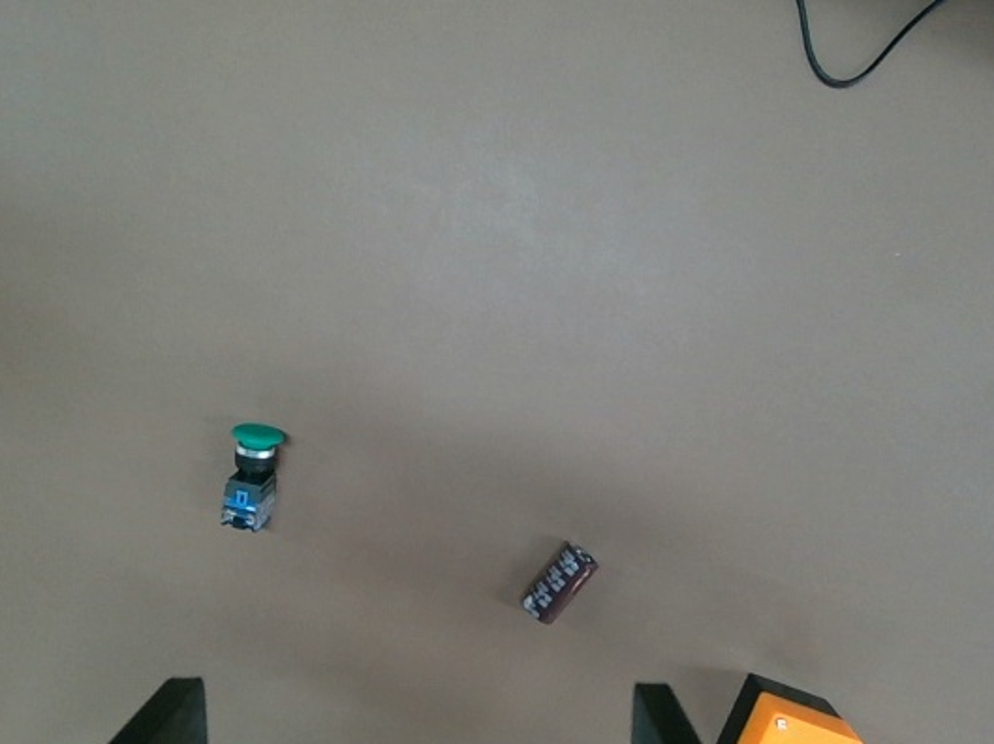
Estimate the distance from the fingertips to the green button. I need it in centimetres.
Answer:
42.4 cm
